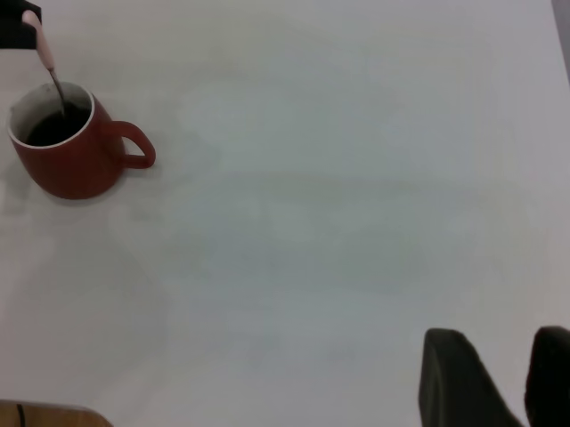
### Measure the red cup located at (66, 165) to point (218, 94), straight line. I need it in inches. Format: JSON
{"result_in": 8.1}

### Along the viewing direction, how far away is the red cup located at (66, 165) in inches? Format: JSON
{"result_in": 20.4}

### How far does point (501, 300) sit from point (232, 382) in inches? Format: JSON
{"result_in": 10.4}

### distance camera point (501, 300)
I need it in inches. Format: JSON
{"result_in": 20.3}

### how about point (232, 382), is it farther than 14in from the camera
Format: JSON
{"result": true}

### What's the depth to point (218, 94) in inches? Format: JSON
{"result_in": 25.4}

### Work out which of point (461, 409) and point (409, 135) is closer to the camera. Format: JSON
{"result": "point (461, 409)"}

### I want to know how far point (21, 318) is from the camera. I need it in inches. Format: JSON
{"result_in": 19.9}

